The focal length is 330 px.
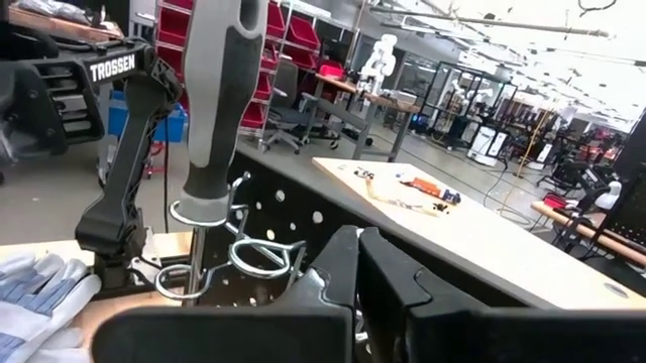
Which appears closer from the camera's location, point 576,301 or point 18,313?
point 18,313

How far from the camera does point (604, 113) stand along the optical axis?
440.0 cm

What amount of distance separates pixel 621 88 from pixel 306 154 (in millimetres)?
4287

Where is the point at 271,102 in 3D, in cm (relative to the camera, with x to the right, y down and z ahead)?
(-62.3, -93.7, 377.5)

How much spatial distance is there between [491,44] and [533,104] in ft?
3.636

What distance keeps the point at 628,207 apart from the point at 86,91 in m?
2.296

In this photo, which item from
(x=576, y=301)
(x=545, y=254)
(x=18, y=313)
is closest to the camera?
(x=18, y=313)

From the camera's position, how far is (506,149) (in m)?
4.997

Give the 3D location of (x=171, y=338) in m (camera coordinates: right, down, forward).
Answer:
(-0.017, 0.017, 0.035)

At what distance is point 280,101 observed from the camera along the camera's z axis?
3842 millimetres

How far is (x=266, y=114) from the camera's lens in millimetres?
3670

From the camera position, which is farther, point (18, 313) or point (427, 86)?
point (427, 86)

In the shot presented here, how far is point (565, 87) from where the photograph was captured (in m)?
4.615

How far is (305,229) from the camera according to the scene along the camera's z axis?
0.171 m

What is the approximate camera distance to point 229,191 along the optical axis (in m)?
0.154

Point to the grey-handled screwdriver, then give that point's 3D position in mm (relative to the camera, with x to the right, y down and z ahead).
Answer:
[218, 91], at (-40, -34, 121)

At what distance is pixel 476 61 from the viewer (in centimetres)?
501.8

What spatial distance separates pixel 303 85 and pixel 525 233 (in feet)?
10.544
